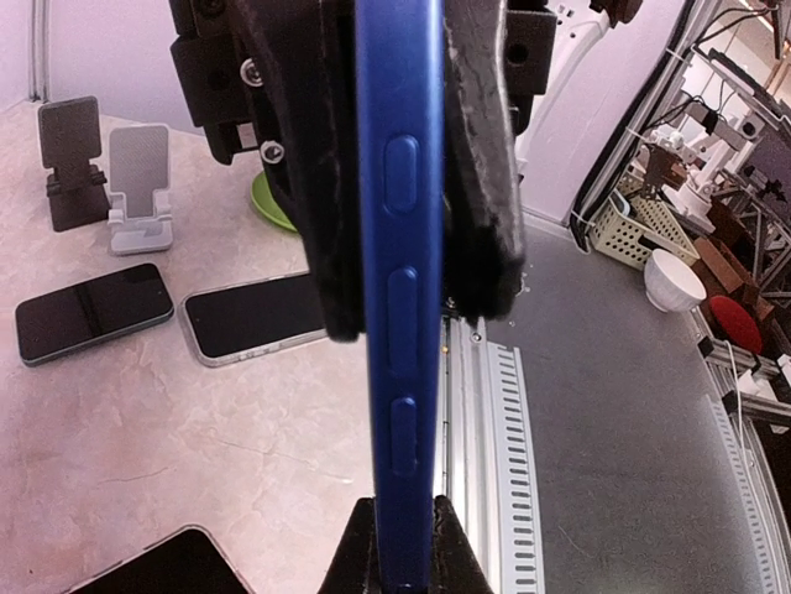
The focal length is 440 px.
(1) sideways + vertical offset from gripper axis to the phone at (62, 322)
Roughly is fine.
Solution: Left: 28 centimeters and down: 6 centimeters
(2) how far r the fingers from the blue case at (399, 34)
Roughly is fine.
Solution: 10 centimeters
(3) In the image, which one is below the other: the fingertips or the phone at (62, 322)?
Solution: The fingertips
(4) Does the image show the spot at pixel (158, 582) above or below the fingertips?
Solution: Below
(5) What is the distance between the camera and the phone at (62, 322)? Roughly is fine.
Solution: 29 centimeters
